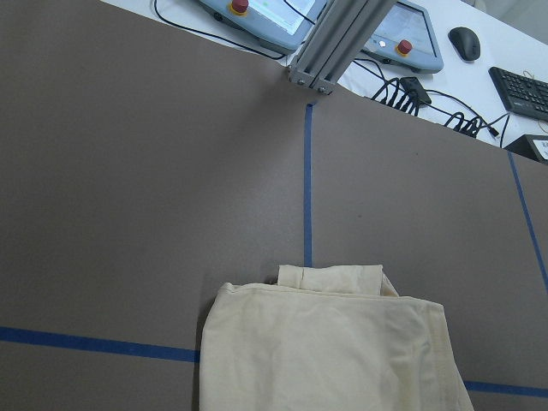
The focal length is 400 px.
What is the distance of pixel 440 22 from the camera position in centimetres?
104.3

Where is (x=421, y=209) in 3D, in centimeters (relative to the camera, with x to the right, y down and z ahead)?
(20.1, 0.2, 54.4)

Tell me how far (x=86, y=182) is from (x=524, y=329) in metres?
0.555

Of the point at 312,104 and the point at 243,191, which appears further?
the point at 312,104

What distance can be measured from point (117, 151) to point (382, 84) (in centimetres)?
57.3

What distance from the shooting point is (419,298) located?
0.474m

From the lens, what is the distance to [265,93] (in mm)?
526

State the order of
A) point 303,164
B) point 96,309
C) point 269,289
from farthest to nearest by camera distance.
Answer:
point 303,164, point 269,289, point 96,309

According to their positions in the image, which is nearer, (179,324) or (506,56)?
(179,324)

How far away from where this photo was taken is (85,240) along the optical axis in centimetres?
35.4

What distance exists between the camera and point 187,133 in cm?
45.0

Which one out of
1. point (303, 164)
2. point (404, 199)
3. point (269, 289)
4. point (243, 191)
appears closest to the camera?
point (269, 289)

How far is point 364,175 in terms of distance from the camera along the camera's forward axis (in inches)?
20.88

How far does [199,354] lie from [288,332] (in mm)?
85

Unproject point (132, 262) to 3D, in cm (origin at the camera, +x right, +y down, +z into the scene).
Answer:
(-12.9, 5.0, 36.1)

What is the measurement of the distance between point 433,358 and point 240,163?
0.986 feet

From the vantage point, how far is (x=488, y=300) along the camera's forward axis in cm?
51.6

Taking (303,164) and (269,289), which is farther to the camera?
(303,164)

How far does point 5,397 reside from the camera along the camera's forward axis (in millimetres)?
283

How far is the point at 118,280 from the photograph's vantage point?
1.147 feet

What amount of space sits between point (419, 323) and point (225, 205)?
0.249m

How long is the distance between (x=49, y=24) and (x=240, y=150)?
0.253 metres

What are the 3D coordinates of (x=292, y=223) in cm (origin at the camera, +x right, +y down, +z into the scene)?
(2.0, 1.7, 45.1)
